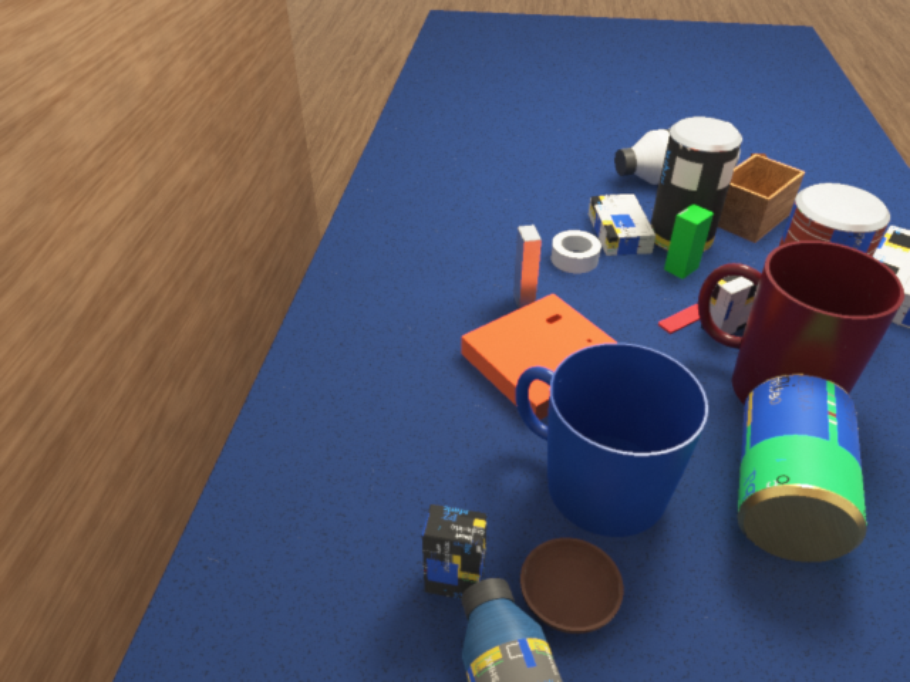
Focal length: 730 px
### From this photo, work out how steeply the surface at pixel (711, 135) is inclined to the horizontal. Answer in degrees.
0

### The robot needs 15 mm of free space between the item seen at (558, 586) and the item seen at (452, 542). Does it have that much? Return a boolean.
True

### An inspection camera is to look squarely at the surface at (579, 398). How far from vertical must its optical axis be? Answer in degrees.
86

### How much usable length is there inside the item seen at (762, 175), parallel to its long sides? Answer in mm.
74

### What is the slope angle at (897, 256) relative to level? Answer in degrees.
0

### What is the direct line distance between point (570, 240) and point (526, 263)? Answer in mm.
119

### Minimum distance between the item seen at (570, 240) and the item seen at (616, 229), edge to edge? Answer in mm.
10

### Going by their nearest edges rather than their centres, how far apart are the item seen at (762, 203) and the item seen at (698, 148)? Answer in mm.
16

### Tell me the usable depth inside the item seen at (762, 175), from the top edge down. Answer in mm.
50

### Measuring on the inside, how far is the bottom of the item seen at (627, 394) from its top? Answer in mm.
88

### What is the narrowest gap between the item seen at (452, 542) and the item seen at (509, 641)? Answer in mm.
7

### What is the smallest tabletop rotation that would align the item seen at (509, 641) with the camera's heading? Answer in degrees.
16

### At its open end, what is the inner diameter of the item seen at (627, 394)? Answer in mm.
96

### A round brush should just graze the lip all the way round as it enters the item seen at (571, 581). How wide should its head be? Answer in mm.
60

